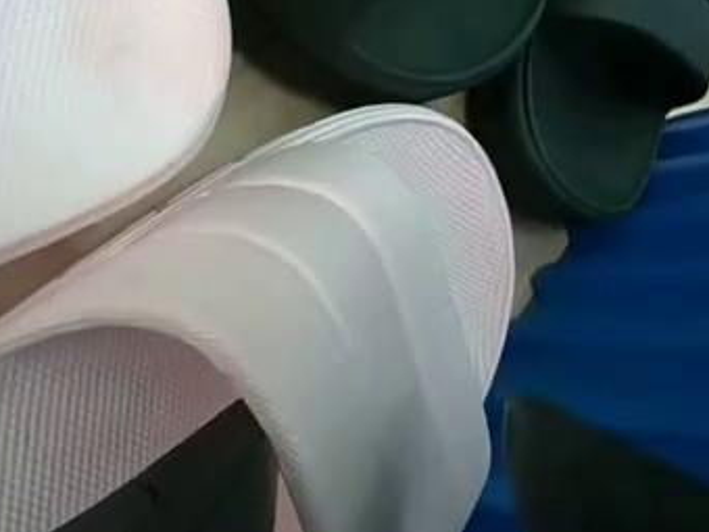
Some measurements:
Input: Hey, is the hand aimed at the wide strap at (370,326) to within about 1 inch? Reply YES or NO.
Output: YES
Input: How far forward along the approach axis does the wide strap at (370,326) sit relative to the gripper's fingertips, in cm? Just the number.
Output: 1.8
